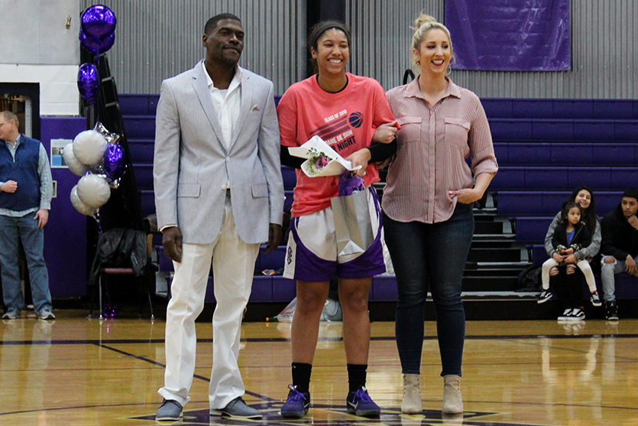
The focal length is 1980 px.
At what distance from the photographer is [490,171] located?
7.08 meters

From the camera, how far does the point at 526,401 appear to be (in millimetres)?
7491

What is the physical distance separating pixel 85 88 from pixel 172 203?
946cm

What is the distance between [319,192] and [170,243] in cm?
59

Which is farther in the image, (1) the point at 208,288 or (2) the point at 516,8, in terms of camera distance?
(2) the point at 516,8

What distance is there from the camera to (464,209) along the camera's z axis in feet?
23.1

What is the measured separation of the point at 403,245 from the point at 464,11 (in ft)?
50.1

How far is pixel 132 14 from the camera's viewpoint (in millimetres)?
20535

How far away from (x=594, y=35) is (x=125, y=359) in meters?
13.3

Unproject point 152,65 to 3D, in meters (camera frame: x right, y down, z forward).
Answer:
(-1.74, -1.54, 20.72)

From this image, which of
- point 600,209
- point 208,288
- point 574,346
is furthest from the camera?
point 600,209

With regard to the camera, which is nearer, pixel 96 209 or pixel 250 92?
pixel 250 92

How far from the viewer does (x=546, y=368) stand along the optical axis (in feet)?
31.4

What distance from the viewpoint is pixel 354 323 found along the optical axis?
6972mm

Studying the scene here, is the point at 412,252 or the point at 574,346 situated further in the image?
the point at 574,346

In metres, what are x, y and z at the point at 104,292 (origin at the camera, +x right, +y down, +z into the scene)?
(-1.80, 0.66, 16.59)

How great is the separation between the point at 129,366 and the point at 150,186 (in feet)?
29.0

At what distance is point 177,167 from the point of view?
672cm

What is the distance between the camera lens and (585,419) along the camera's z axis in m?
6.60

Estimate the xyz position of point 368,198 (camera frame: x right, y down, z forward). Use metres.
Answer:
(0.17, -0.05, 6.94)

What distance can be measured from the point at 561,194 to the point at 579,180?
87 centimetres

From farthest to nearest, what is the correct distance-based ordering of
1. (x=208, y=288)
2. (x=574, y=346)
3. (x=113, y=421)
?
(x=208, y=288) > (x=574, y=346) > (x=113, y=421)

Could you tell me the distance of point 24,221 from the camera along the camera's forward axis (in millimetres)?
15401
